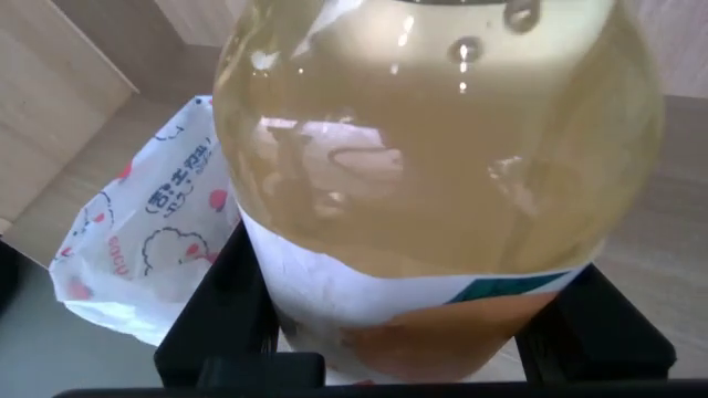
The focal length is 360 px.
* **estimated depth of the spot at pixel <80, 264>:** 35 cm
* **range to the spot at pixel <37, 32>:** 56 cm
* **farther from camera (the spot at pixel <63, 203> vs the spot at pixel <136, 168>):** the spot at pixel <63, 203>
